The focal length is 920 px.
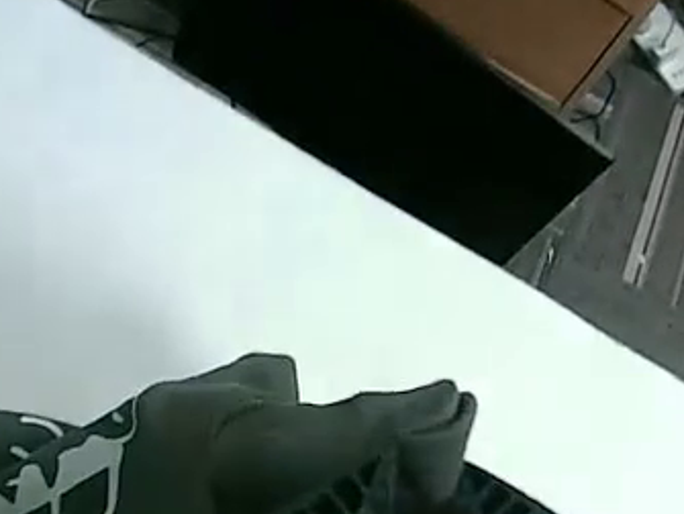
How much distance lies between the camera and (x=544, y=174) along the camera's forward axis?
108.3 cm

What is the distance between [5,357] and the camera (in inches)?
14.42

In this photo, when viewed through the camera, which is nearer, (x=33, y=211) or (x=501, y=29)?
(x=33, y=211)

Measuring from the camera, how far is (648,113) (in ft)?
5.300

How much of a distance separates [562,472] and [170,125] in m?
0.239

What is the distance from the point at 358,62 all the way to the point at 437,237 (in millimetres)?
703

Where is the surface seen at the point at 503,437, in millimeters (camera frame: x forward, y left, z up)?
(405, -72, -81)

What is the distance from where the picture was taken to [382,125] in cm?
117.1

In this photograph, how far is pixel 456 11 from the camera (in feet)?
4.009

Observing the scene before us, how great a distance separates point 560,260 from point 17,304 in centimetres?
109.8

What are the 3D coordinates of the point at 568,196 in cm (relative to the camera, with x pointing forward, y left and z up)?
(108.8, -27.0, 7.4)

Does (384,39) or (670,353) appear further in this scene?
(670,353)

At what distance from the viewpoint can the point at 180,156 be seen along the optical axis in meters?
0.436

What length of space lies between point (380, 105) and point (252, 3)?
18.8 cm

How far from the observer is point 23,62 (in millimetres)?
439

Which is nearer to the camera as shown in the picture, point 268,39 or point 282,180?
point 282,180

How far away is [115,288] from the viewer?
0.393 m

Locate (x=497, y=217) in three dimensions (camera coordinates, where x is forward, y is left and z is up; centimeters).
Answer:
(117.3, -19.7, 5.2)

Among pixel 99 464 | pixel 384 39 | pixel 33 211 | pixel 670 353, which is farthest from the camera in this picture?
pixel 670 353

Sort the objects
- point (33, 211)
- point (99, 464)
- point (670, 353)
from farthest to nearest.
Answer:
point (670, 353)
point (33, 211)
point (99, 464)

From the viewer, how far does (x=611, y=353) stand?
1.468 feet

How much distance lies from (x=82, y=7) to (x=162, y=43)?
4.38 inches

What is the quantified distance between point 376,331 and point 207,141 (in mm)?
118
